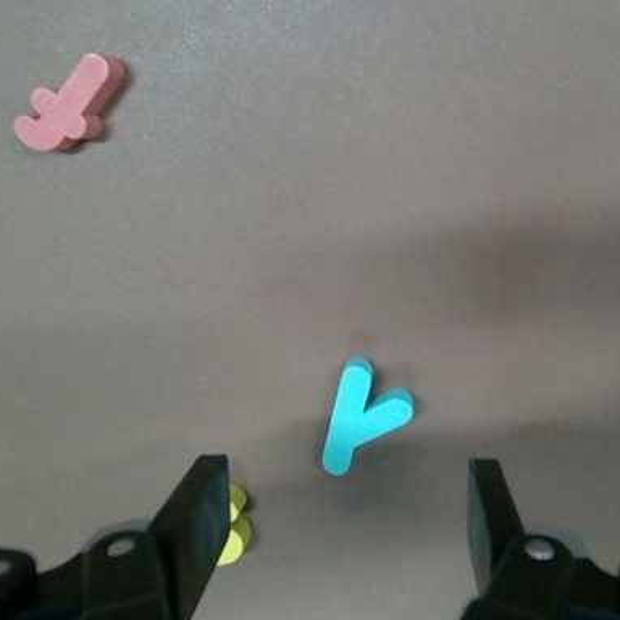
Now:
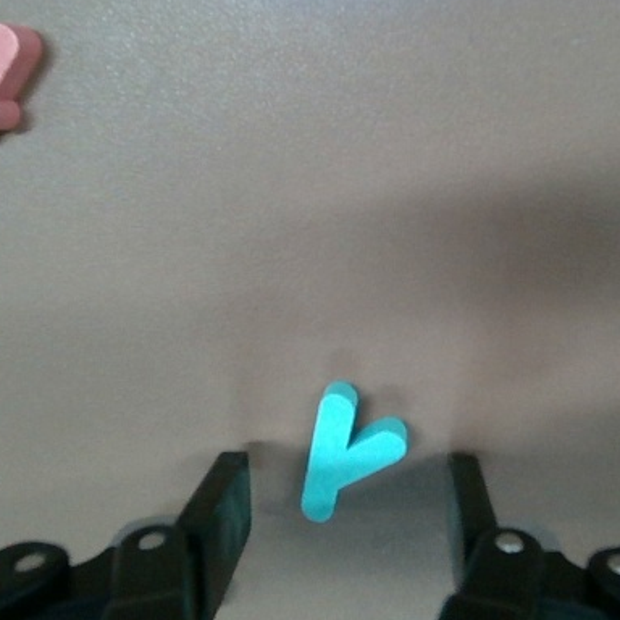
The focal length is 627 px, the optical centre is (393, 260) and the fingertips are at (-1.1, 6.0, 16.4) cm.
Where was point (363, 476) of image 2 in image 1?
[377, 436]
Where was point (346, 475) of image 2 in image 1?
[362, 435]
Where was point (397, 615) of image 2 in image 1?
[407, 558]
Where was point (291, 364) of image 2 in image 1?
[317, 341]
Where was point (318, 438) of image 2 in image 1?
[339, 403]
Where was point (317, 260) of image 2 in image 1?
[343, 255]
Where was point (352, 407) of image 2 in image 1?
[369, 378]
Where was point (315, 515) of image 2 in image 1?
[334, 469]
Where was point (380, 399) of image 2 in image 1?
[392, 373]
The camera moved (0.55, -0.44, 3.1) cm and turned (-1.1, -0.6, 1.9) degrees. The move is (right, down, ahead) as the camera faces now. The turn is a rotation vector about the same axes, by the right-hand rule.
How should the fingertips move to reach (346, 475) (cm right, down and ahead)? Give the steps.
Match in image 1: (362, 435)
Lens distortion: small
With the camera's turn undone = (362, 435) rotated by (1.1, 0.6, -1.9) degrees = (374, 423)
Shift in y = 423 − 475 = -52 px
Pixels from centre = 423 − 260 = 163 px
Depth = (focal length × move down − pixels from centre × move ahead) / shift = (627 × (-0.44) − 163 × 3.1) / (-52) = (-275.88 − 505.3) / (-52) = -781.18 / (-52) = 15.0 cm
Right of the camera = (x − centre x) × depth / focal length = (346 − 393) × 15.0 / 627 = -1.1 cm
Down from the camera = (y − centre y) × depth / focal length = (475 − 260) × 15.0 / 627 = 5.1 cm
Offset = (right, down, depth) − fingertips = (-1.1, 5.1, 15.0) − (-1.1, 6.0, 16.4) = (0.0, -0.9, -1.4) cm
Between the fingers? yes
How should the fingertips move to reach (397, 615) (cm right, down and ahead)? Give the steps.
Match in image 1: (407, 558)
Lens distortion: small
With the camera's turn undone = (407, 558) rotated by (1.1, 0.6, -1.9) degrees = (423, 543)
Shift in y = 543 − 615 = -72 px
Pixels from centre = 543 − 260 = 283 px
Depth = (focal length × move down − pixels from centre × move ahead) / shift = (627 × (-0.44) − 283 × 3.1) / (-72) = (-275.88 − 877.3) / (-72) = -1153.18 / (-72) = 16.0 cm
Right of the camera = (x − centre x) × depth / focal length = (397 − 393) × 16.0 / 627 = 0.1 cm
Down from the camera = (y − centre y) × depth / focal length = (615 − 260) × 16.0 / 627 = 9.1 cm
Offset = (right, down, depth) − fingertips = (0.1, 9.1, 16.0) − (-1.1, 6.0, 16.4) = (1.2, 3.1, -0.4) cm
Between the fingers? no
